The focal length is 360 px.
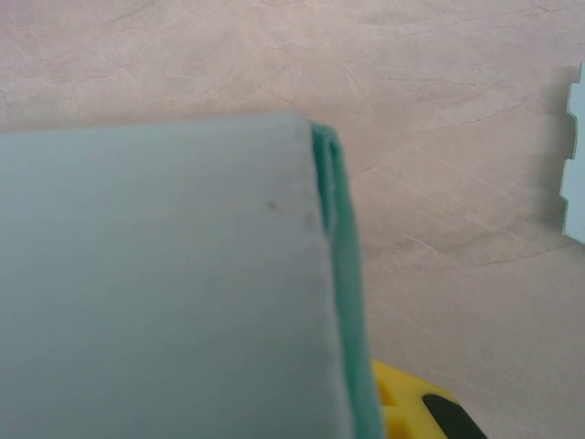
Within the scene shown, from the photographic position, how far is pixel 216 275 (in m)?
0.126

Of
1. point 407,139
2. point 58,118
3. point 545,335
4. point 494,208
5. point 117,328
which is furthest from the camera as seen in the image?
point 58,118

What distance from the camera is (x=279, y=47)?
0.762 ft

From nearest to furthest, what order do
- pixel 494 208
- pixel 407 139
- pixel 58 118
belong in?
pixel 494 208
pixel 407 139
pixel 58 118

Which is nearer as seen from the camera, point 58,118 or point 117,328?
point 117,328

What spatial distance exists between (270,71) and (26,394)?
0.200 meters

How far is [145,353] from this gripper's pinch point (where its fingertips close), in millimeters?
50

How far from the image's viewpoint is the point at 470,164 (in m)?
0.180

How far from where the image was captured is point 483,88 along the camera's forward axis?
196mm

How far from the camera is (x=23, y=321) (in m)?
0.121

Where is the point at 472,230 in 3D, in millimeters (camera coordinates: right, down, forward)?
(87, 4, 168)

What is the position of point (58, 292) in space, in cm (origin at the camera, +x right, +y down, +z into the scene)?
(-8.3, 2.6, 12.8)

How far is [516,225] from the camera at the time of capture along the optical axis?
0.543ft

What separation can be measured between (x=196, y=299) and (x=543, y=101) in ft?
0.650

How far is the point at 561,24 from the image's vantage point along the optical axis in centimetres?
20.3

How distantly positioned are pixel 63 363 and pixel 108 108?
0.180m

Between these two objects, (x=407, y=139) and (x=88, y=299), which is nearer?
(x=88, y=299)

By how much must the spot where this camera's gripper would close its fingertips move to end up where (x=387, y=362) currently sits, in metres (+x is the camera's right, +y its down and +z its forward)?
(0.041, 0.026, 0.061)

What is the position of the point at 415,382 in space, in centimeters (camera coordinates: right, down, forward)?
(2.3, 3.0, 6.6)

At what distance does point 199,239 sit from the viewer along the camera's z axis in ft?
0.448

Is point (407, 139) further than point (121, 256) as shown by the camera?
Yes

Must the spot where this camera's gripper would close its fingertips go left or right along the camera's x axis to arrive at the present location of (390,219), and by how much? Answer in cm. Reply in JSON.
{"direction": "right", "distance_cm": 4.9}

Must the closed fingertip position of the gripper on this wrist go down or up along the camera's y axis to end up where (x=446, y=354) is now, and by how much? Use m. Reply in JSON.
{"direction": "down", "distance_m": 0.021}

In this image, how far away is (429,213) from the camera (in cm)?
17.4

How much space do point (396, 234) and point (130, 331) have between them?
0.122 metres

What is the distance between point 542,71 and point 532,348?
0.481 ft

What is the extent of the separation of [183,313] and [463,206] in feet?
0.449
